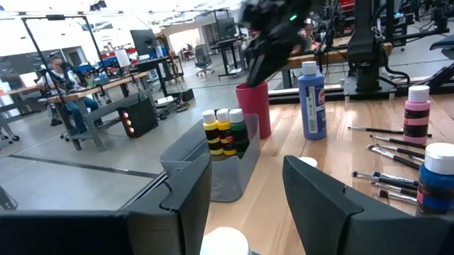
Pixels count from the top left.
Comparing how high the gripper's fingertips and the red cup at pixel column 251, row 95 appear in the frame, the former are lower.
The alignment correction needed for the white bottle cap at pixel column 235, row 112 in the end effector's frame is 0.2 cm right and 6.0 cm down.
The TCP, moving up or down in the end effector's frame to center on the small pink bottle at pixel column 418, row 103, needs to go 3.1 cm down.
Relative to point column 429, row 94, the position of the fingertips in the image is lower.
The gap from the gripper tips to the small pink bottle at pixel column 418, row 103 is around 40.9 cm.
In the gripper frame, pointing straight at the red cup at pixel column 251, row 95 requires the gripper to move down.
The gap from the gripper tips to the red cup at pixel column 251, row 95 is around 41.7 cm.
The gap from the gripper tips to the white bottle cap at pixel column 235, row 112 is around 31.7 cm.
